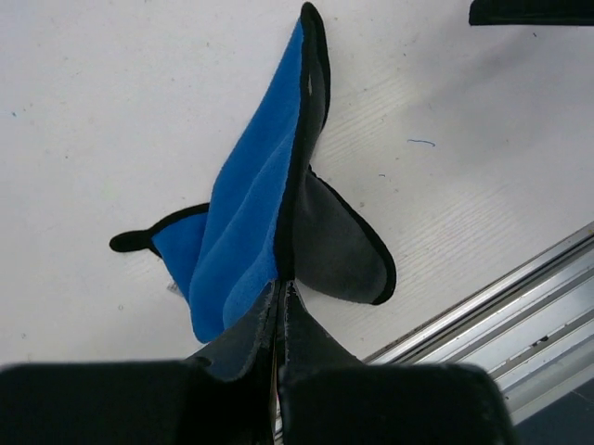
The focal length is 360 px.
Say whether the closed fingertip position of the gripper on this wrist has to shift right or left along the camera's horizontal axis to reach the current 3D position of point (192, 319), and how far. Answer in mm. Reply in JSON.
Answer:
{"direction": "left", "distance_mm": 80}

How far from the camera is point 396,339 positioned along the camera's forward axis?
0.31m

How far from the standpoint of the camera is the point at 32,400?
3.1cm

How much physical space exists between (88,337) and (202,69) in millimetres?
259

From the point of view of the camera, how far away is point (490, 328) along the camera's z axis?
306 millimetres

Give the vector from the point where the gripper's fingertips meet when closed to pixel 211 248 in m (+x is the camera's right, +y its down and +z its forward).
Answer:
(-0.064, -0.006, 0.137)

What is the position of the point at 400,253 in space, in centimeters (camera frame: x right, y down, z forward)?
(8.3, 2.4, 31.0)

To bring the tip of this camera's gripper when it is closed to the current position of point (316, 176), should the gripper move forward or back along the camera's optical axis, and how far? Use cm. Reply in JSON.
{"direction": "forward", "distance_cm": 16.4}

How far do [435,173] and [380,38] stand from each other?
0.13m

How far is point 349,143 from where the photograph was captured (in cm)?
31.3

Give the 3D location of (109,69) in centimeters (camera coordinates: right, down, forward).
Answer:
(-17.3, -14.1, 32.1)

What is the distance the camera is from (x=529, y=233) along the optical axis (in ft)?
1.01

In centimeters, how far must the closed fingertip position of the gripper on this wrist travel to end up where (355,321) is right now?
18.0

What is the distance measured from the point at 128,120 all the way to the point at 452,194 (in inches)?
11.49

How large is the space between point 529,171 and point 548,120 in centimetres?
4.7

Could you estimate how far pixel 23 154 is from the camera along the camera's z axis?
1.059 ft

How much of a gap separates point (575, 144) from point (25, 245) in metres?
0.49

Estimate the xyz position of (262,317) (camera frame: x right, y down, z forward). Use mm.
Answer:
(-12, 26, 102)

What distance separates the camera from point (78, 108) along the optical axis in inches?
12.67

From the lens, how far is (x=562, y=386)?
0.987ft

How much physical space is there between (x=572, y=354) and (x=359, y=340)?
179 mm

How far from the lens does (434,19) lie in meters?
0.31
